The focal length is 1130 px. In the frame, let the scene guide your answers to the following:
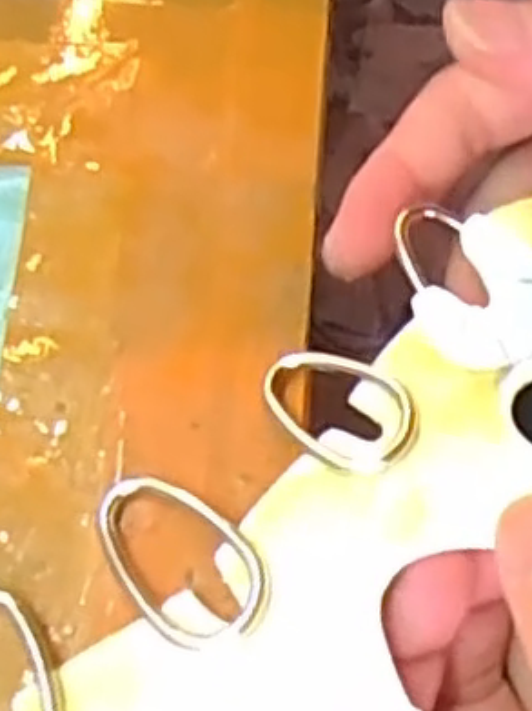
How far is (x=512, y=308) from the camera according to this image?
20.6cm

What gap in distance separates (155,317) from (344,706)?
77mm

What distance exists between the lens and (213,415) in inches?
8.08

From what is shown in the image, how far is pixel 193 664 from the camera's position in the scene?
18.3cm

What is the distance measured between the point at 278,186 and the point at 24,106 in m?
0.05

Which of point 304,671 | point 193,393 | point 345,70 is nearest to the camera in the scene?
point 304,671

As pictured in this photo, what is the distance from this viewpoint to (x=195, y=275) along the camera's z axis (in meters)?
0.22

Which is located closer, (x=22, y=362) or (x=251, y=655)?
(x=251, y=655)

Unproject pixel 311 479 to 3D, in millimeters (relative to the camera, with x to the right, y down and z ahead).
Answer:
(8, 21, 193)

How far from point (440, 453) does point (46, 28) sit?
122 millimetres

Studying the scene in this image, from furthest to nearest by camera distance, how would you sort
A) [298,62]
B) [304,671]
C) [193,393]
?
[298,62] > [193,393] > [304,671]

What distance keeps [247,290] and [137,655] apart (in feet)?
0.22

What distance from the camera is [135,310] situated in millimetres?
214

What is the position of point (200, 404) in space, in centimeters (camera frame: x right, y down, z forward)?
(-1.1, 0.9, 20.6)

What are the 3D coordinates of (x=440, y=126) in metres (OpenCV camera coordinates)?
(0.034, -0.044, 0.216)

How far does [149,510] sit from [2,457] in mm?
27

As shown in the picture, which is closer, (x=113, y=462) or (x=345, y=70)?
(x=113, y=462)

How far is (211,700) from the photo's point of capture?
18.2cm

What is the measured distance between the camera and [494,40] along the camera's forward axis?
17.9cm

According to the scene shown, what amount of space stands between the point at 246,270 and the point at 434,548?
0.06 meters

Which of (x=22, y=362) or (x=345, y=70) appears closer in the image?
(x=22, y=362)

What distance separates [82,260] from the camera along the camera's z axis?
0.716 feet

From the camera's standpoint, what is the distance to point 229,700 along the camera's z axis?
18.2 centimetres
